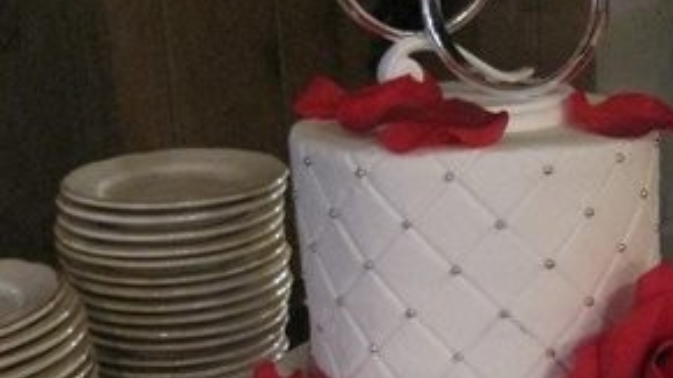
Input: what's the real distance the white plate seen at <170, 260> to point <316, 175>
Roughly is fine.
Output: About 0.38 metres.
Input: I'd like the distance from the camera to the white plate seen at <170, 260>. Roughly is fine.
Output: About 1.35 metres.
Input: Find the depth of point <451, 228>. Roughly is fine.
Output: About 0.95 metres.
Input: How far does the camera sit from point <541, 365>? Roughly is fine.
Output: About 0.97 metres.
Input: How far is point <527, 177> from me, looking through this camera? Roughly is fine.
Output: About 0.94 metres.
